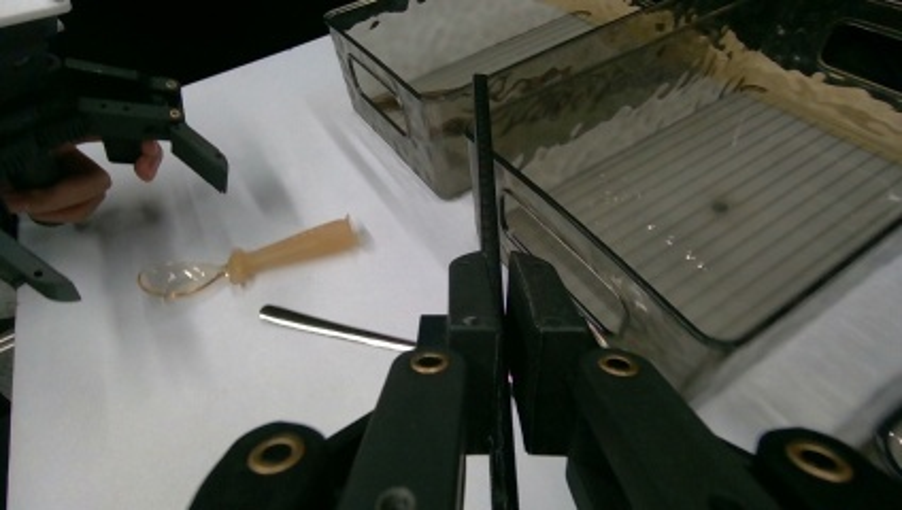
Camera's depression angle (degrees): 50
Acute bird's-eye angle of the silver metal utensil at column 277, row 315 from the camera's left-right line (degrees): 19
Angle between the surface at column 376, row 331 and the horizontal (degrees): 0
